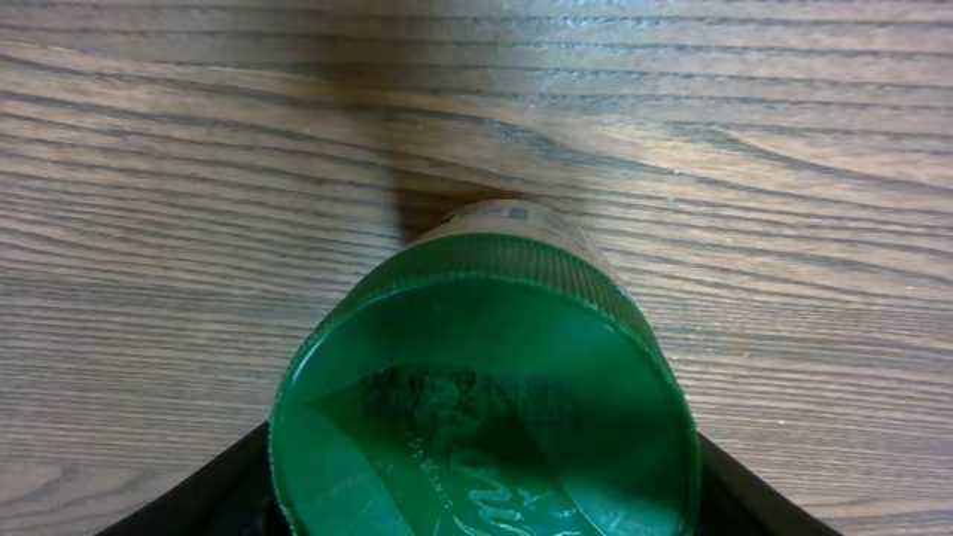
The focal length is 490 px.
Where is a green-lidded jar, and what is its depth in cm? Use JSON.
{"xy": [481, 416], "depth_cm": 7.1}
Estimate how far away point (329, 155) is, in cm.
14.6
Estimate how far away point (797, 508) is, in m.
0.061
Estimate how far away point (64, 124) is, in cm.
13.8
